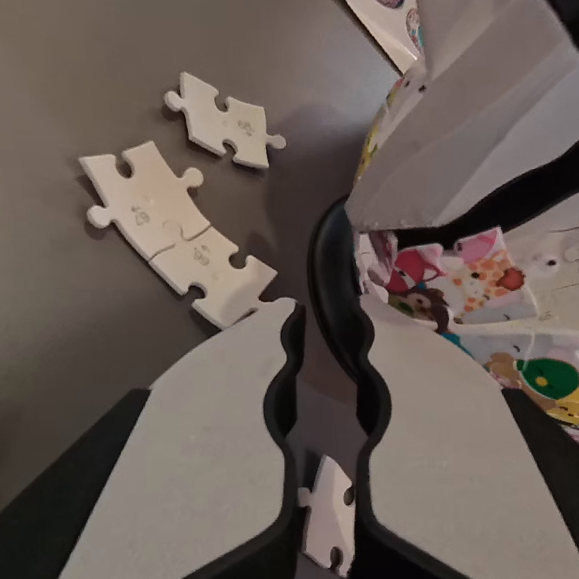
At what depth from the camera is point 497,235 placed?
109 millimetres

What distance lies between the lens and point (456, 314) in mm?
117

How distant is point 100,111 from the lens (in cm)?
15.9

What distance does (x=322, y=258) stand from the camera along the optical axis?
18.7cm

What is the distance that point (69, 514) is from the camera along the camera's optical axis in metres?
0.07

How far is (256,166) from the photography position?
0.602ft

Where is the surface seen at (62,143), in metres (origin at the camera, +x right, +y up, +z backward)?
(-0.058, 0.037, -0.149)

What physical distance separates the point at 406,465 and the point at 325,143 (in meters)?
0.16

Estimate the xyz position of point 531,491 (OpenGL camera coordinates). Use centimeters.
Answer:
(3.5, -2.9, -7.0)

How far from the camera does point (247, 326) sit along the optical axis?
11.4cm

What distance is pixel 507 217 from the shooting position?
0.12 meters

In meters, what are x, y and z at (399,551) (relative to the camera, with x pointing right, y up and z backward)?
(0.014, -0.034, -0.063)

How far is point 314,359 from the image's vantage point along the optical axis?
0.17m
